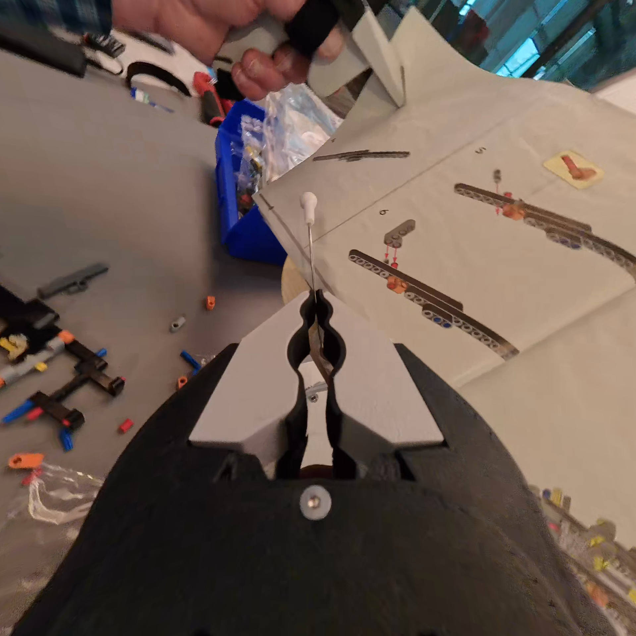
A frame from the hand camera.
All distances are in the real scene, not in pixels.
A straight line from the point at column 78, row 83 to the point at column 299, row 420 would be 54.3 cm long.
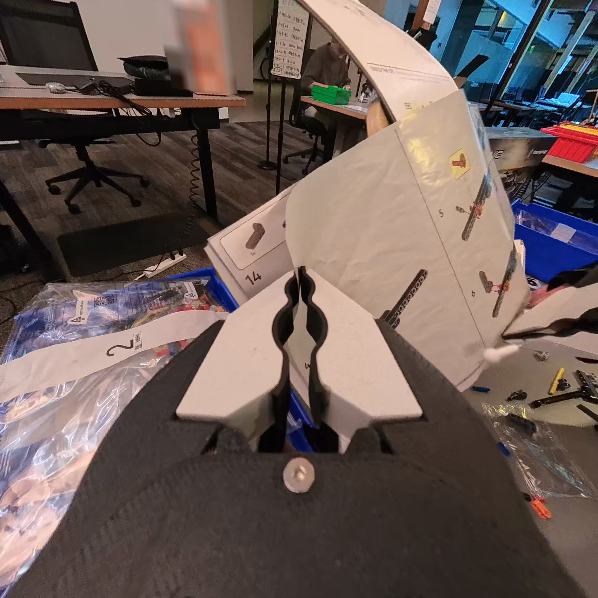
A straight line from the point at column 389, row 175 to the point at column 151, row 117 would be 146.9 cm long.
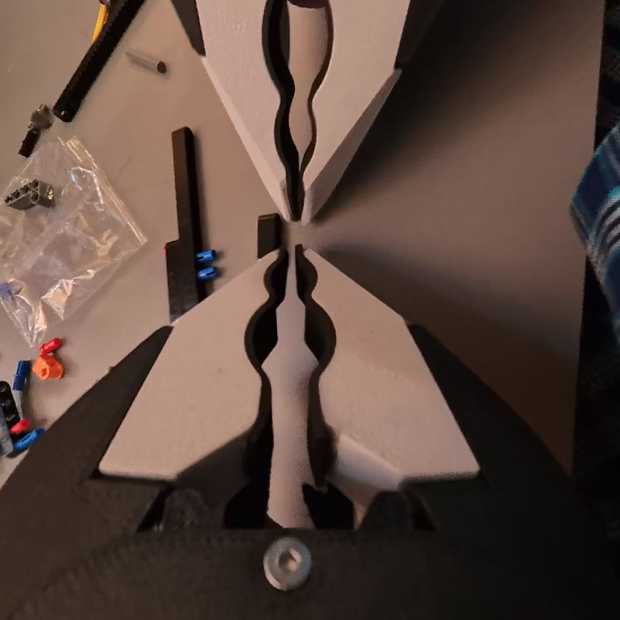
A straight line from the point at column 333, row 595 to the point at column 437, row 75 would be 16.9 cm long.
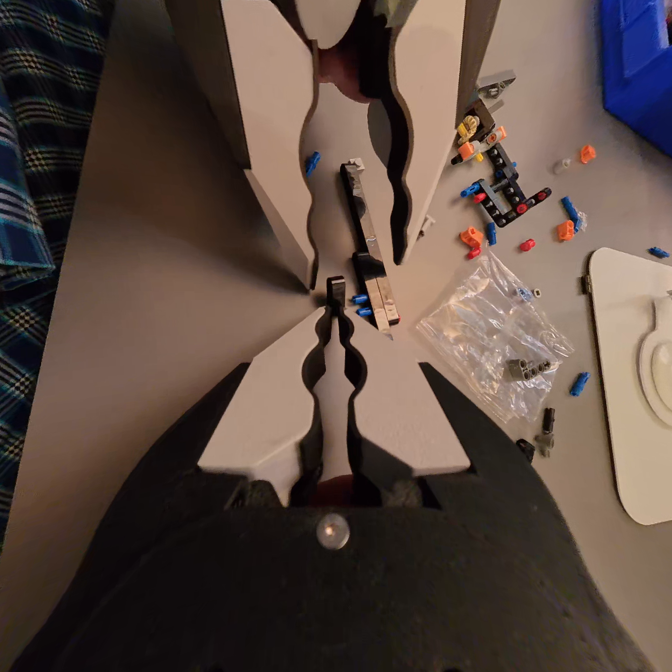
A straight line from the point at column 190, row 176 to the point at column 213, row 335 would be 8.4 cm long.
